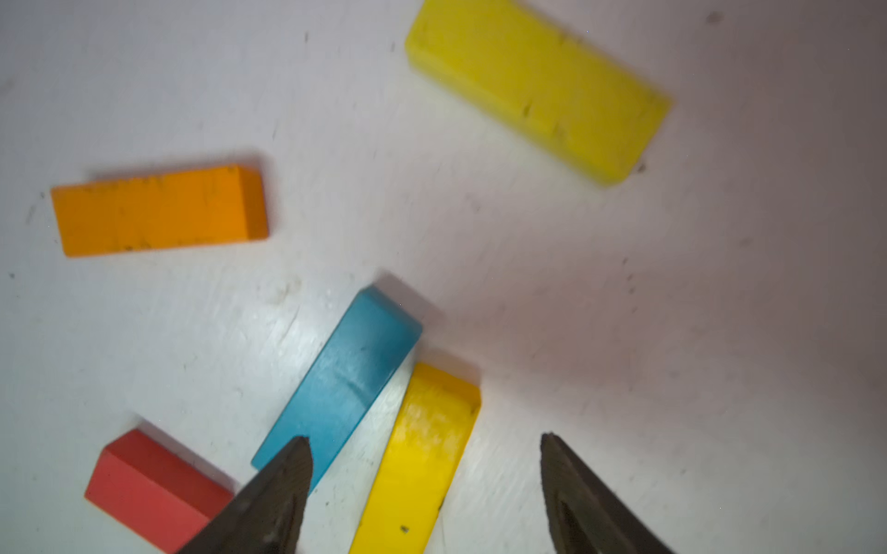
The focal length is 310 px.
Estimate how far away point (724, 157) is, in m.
0.117
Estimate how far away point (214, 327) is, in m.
0.144
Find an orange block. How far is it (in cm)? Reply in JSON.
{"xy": [204, 206], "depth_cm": 12.1}
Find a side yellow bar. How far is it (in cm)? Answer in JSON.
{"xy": [441, 402], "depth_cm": 12.3}
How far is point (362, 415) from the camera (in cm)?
12.8
